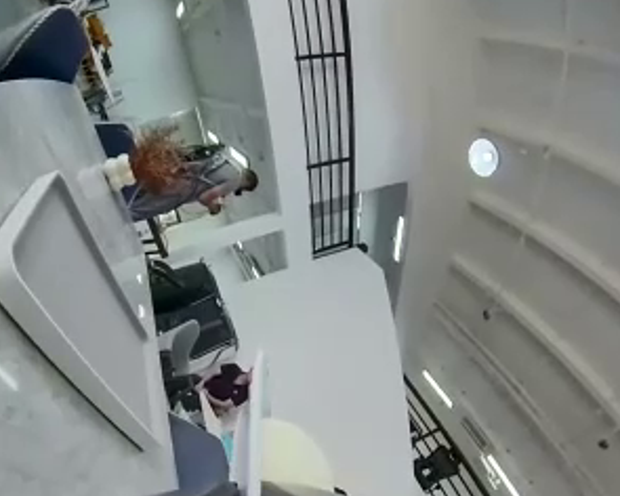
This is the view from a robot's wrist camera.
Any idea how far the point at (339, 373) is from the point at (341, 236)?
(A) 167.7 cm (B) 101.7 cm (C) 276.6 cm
C
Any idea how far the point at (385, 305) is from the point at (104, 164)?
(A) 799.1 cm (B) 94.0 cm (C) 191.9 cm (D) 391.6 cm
D
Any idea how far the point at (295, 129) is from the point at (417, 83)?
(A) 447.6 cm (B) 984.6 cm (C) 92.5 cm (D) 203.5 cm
D
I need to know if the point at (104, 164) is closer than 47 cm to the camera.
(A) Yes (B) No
B
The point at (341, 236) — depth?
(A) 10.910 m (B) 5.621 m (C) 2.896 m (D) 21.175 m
B
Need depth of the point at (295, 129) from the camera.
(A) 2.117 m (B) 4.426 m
B
